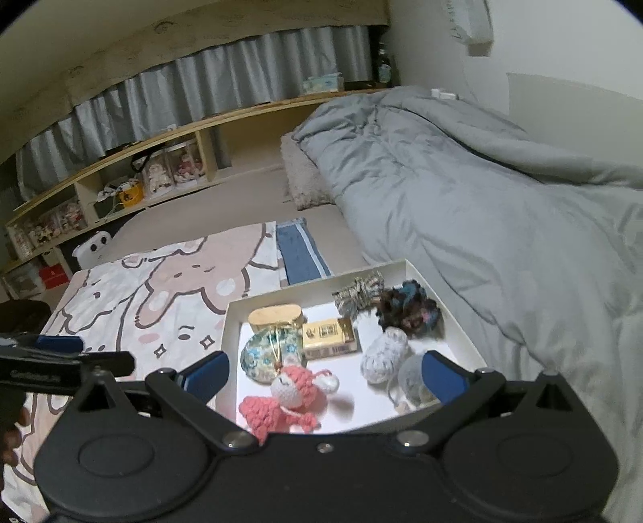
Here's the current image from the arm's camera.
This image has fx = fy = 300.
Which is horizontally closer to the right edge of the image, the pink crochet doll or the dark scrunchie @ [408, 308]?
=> the dark scrunchie
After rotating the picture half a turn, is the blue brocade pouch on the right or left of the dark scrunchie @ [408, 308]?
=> right
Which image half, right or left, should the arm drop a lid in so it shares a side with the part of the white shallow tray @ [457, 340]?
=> right
